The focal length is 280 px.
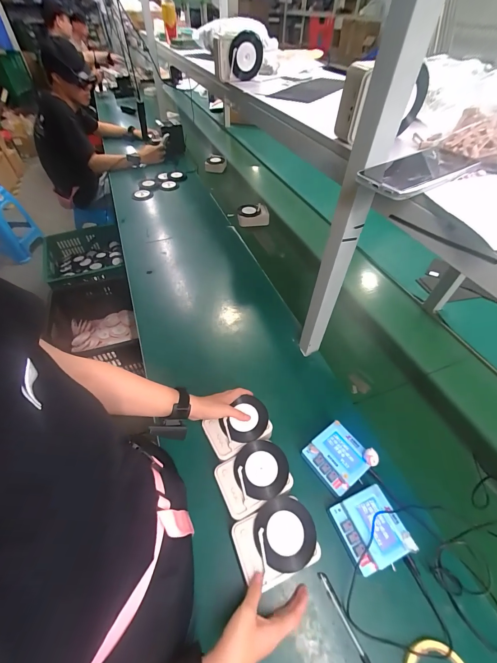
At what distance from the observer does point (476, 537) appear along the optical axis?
1.567 feet

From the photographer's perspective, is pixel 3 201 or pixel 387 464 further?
pixel 3 201

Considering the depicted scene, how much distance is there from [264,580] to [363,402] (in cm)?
41.5

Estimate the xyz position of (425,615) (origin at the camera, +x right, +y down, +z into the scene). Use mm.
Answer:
(272, 437, 429)

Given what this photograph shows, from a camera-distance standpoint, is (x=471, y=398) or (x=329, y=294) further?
(x=471, y=398)

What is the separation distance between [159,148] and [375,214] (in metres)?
1.232

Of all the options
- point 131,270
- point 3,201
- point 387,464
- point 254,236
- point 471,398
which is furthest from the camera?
point 3,201

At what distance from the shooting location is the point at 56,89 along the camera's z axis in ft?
4.795

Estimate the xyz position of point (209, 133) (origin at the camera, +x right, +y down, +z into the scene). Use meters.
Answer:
(-0.320, -1.624, 2.287)

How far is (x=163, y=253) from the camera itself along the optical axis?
1.048 m

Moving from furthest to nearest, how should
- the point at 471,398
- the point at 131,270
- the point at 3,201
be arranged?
the point at 3,201 > the point at 131,270 > the point at 471,398

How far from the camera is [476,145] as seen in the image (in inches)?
15.56

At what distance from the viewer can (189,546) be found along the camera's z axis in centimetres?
38.0

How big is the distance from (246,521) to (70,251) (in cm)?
188.4

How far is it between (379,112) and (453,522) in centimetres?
66.1

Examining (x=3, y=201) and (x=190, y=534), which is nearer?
(x=190, y=534)

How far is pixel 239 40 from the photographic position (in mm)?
798

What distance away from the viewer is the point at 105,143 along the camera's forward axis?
1.827 m

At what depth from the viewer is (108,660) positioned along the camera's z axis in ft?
0.960

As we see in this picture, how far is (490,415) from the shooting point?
2.404ft

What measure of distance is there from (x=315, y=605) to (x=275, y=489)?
0.167 m

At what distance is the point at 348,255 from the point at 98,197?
5.622 ft

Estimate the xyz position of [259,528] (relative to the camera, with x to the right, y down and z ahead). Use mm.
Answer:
(18, 325, 460)
